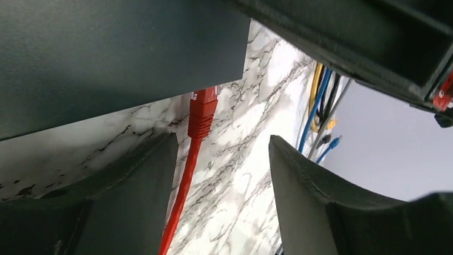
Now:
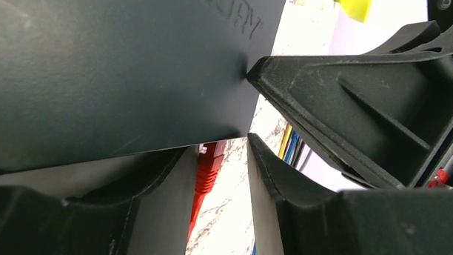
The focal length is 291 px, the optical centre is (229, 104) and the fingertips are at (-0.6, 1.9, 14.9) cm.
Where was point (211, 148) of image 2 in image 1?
[200, 95]
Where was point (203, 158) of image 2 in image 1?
[194, 104]
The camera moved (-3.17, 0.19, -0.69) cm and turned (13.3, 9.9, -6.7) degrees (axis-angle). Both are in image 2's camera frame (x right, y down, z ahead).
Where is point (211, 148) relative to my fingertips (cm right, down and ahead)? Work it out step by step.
Same point in image 1: (200, 95)
Lens distortion: small
Without the rotation = (200, 95) rotated by (-13.3, -9.9, 6.7) degrees = (144, 158)
Parallax in x = 144 − 211 = -67 px
Pixels from centre = 144 − 229 = -85 px
Depth = (focal length × move right − pixels from centre × move ahead) / parallax = (291 × (-3.17) − (-85) × (-0.69)) / (-67) = (-922.47 − 58.65) / (-67) = -981.12 / (-67) = 14.6 cm
Right of the camera = (x − centre x) × depth / focal length = (211 − 229) × 14.6 / 291 = -0.9 cm
Down from the camera = (y − centre y) × depth / focal length = (148 − 104) × 14.6 / 291 = 2.2 cm
From the fingertips = (right, down, depth) − fingertips = (-0.9, 2.2, 14.6) − (-0.6, 1.9, 14.9) = (-0.3, 0.3, -0.3) cm
Between the fingers? yes
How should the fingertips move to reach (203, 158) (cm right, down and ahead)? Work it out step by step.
Same point in image 1: (194, 104)
Lens distortion: small
Without the rotation = (194, 104) rotated by (-13.3, -9.9, 6.7) degrees = (136, 167)
Parallax in x = 136 − 203 = -67 px
Pixels from centre = 136 − 229 = -93 px
Depth = (focal length × move right − pixels from centre × move ahead) / parallax = (291 × (-3.17) − (-93) × (-0.69)) / (-67) = (-922.47 − 64.17) / (-67) = -986.64 / (-67) = 14.7 cm
Right of the camera = (x − centre x) × depth / focal length = (203 − 229) × 14.7 / 291 = -1.3 cm
Down from the camera = (y − centre y) × depth / focal length = (158 − 104) × 14.7 / 291 = 2.7 cm
From the fingertips = (right, down, depth) − fingertips = (-1.3, 2.7, 14.7) − (-0.6, 1.9, 14.9) = (-0.7, 0.8, -0.2) cm
Between the fingers? yes
